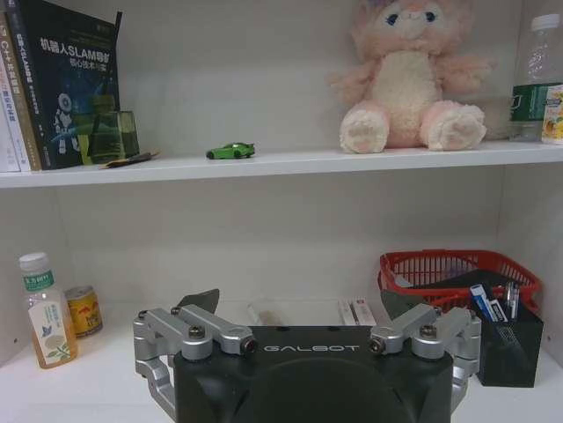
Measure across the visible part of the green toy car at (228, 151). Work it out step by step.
Physical span ≈ 7.9 cm
Edges: (206, 152), (254, 150)
Apparent span = sqrt((254 - 206)^2 + (152 - 150)^2) = 48 px
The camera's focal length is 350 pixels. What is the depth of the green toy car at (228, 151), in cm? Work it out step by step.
Depth = focal length * physical span / apparent span = 350 * 7.9 / 48 = 57.6 cm
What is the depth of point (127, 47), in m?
0.679
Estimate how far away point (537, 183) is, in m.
0.585
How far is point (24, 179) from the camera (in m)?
0.518
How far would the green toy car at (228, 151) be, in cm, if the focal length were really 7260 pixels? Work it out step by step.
Depth = focal length * physical span / apparent span = 7260 * 7.9 / 48 = 1194.9 cm
